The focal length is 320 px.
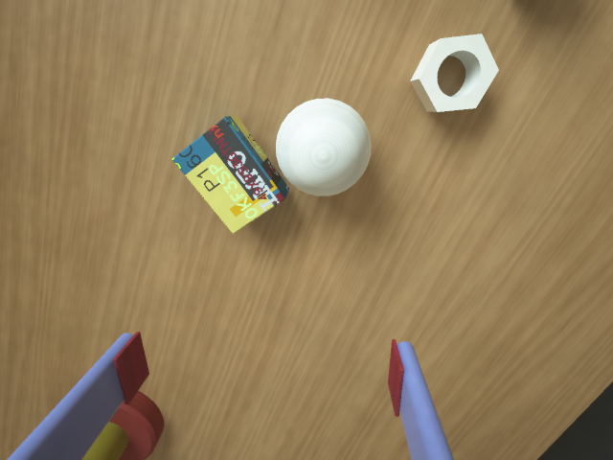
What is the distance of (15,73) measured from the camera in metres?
0.21

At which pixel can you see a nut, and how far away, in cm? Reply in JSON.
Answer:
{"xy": [474, 73], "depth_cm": 19.2}

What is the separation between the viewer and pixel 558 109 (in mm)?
209

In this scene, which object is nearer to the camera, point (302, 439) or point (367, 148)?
point (367, 148)

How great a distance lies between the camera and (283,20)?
0.647ft

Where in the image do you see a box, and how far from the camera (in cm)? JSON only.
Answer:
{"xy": [232, 173], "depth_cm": 20.1}

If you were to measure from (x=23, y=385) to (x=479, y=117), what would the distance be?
45.9 centimetres

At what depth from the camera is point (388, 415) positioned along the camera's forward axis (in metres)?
0.31

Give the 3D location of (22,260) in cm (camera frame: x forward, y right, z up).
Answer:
(26.4, -23.1, -2.5)

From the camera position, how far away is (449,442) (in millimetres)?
319

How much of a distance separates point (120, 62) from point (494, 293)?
1.039 ft

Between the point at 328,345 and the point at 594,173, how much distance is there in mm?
234

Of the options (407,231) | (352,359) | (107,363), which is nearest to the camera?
(107,363)

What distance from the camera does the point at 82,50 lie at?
0.21 metres

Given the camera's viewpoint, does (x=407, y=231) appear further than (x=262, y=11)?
Yes

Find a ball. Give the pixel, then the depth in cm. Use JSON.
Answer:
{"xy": [323, 147], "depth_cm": 16.8}

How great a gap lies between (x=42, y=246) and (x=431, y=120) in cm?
30.9

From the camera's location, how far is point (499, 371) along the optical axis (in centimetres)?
28.5

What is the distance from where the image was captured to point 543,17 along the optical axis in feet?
0.63

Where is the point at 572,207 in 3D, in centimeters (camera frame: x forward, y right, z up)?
(23.1, 18.9, 1.6)
